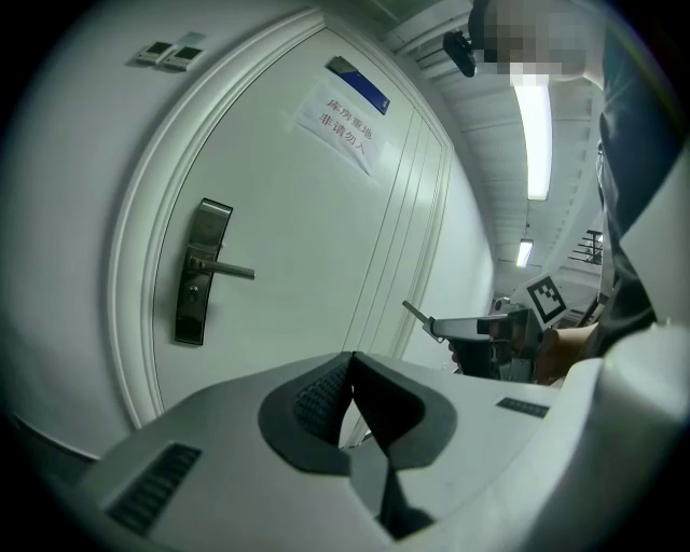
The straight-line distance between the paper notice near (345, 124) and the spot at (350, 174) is one hundred seventy-nine millimetres.
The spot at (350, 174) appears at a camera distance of four hundred seventy-four millimetres.
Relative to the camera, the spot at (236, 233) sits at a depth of three hundred twenty-seven millimetres.
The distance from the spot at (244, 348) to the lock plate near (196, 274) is two hundred twenty-five millimetres.
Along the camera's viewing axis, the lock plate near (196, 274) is two hundred seventy-eight millimetres out.
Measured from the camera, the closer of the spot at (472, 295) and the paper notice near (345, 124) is the paper notice near (345, 124).
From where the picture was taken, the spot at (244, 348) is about three hundred sixty-nine millimetres away.
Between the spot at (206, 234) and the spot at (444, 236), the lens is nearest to the spot at (206, 234).
